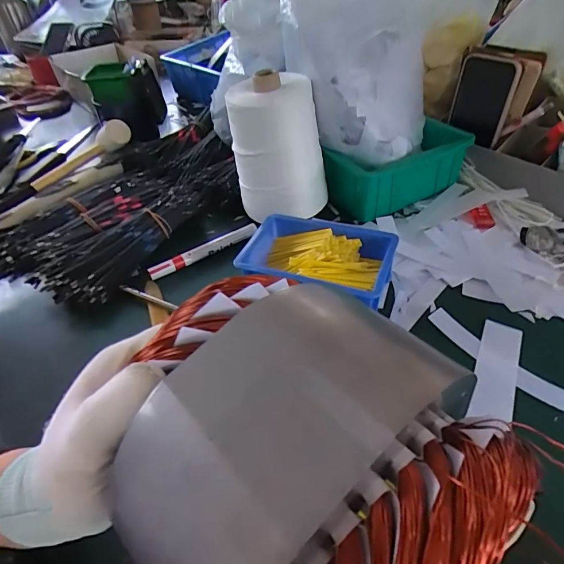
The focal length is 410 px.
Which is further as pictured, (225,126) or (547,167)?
(225,126)

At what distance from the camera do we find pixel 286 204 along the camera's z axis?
50.9 centimetres

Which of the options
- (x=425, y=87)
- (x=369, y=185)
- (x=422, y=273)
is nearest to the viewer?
(x=422, y=273)

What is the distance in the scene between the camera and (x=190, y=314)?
178 mm

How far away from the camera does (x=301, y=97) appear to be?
45.8 cm

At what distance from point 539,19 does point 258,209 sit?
0.447 m

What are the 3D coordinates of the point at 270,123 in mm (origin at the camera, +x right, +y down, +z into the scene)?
(-12, -172, 448)

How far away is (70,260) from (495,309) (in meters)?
0.458

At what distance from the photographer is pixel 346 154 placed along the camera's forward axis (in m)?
0.498

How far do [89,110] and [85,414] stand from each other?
978 millimetres

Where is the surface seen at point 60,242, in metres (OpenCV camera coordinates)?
(-0.267, -0.047, 0.497)

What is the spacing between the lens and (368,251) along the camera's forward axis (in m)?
0.434

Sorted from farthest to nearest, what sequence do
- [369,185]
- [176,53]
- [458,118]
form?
[176,53] > [458,118] > [369,185]

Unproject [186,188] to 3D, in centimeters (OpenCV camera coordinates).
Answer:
(-12.9, -12.8, 56.1)

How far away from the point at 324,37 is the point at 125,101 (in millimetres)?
450

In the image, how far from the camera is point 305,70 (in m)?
0.497

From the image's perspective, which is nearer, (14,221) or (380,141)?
(380,141)

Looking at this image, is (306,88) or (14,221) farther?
(14,221)

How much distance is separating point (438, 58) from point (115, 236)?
523 mm

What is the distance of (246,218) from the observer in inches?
21.49

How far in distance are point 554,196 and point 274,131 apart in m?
0.342

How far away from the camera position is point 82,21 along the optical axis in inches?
46.77

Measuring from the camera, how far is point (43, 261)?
48.3 cm
